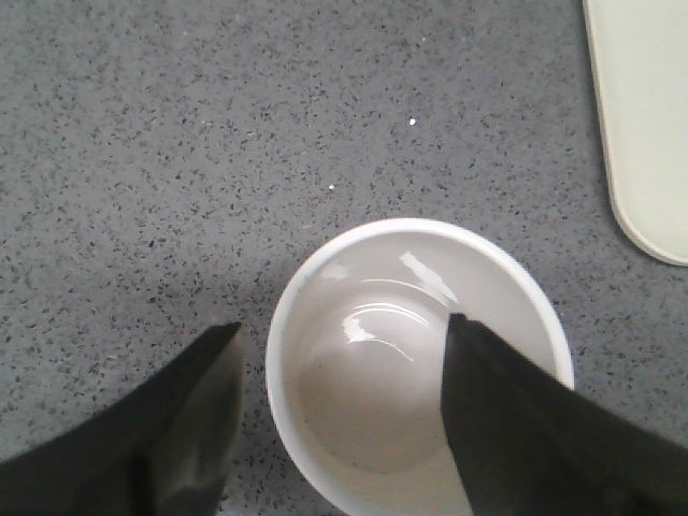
Estimate the distance between the camera and point (367,442). -> ~23.1 cm.
Estimate the distance between the camera and point (645,377). -> ~25.2 cm.
Estimate the distance between the camera and point (504,116). -> ~30.1 cm.
Estimate the distance between the camera and point (620,436). -> ~7.2 cm.
Estimate the distance between the camera and point (367,98). -> ~29.9 cm.
Estimate the distance between the camera and point (613,392). -> ~24.9 cm.
Are the camera and point (470,20) more than 77 cm apart? True or false? -> False.
